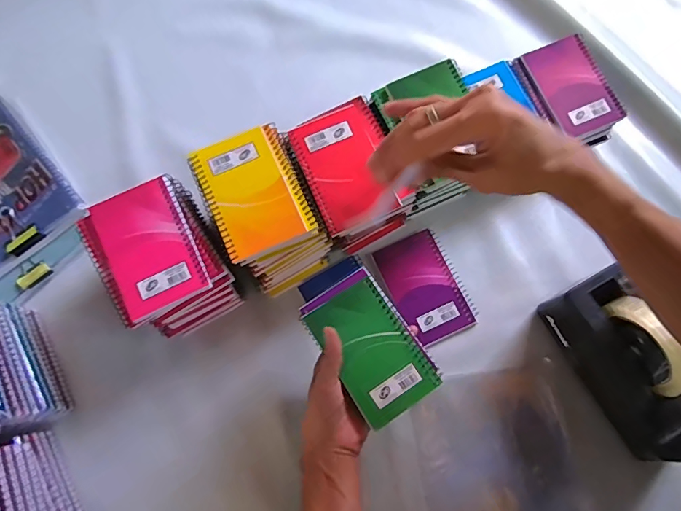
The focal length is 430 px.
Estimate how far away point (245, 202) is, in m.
0.439
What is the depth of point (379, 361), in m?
0.417
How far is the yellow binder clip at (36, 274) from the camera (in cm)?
51.9
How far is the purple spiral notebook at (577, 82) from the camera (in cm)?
54.0
